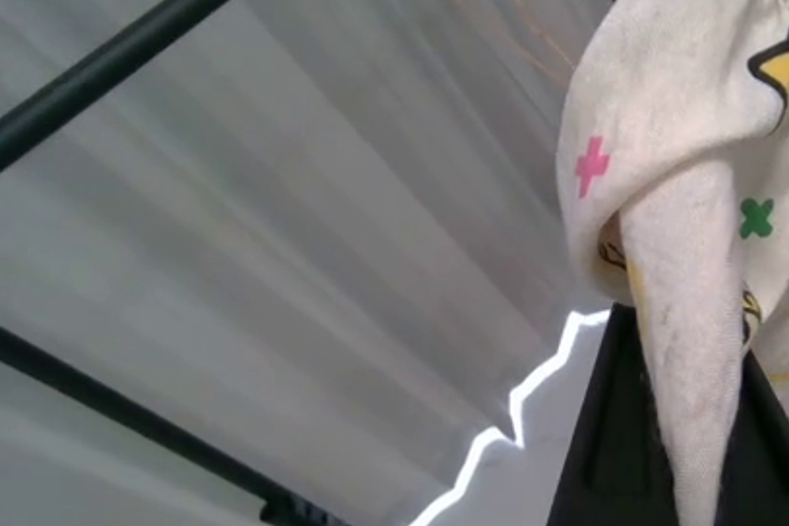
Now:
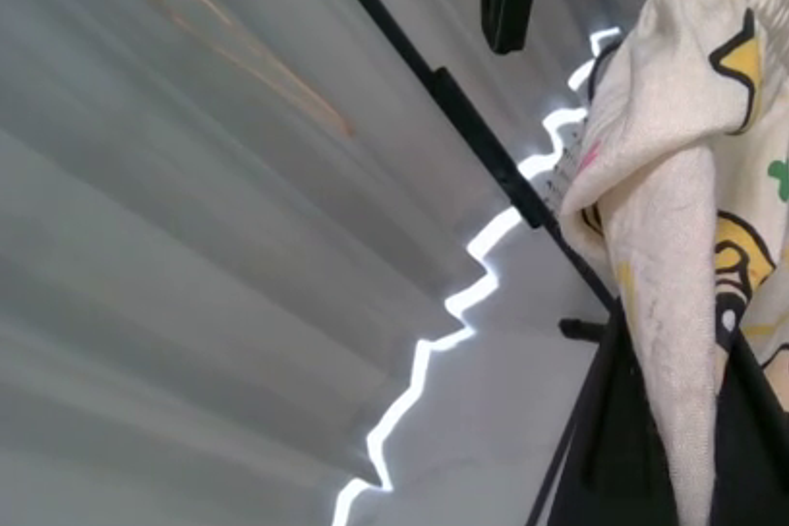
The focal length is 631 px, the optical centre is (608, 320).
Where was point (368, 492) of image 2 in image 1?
[500, 442]
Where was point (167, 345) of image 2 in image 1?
[371, 272]
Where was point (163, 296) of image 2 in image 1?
[377, 230]
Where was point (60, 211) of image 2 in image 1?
[319, 143]
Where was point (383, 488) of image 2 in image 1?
[515, 442]
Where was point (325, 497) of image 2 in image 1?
[465, 437]
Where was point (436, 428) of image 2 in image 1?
[573, 399]
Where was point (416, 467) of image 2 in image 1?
[548, 430]
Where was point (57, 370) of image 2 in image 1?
[288, 276]
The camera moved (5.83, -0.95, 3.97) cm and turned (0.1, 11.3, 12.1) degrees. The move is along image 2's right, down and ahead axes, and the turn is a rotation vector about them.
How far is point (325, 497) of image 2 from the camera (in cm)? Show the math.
In image 1: (465, 437)
Lens distortion: small
Corrected for the turn = (465, 437) rotated by (-0.1, -11.3, -12.1) degrees = (358, 488)
Disparity in x = 358 − 325 = 33 px
Pixels from centre = 358 − 608 = -250 px
Depth = (focal length × move right − pixels from centre × move ahead) / disparity = (631 × 5.83 − (-250) × 3.97) / 33 = (3678.73 − (-992.5)) / 33 = 4671.23 / 33 = 141.6 cm
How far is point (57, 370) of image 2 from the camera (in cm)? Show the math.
In image 1: (288, 276)
Lens distortion: too large to triangulate
Depth by eye ≈ 96.0 cm
